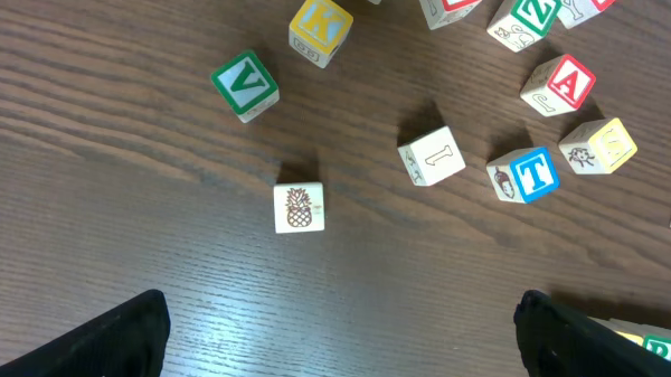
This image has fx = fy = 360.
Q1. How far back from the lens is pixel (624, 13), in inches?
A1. approx. 11.2 inches

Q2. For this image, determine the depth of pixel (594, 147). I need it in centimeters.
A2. approx. 25.1 centimeters

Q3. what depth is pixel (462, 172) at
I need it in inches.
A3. approx. 10.6 inches

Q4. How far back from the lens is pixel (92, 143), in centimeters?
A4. approx. 23.6 centimeters

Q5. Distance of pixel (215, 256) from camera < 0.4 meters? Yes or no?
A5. yes

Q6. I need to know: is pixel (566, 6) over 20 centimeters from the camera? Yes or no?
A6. yes

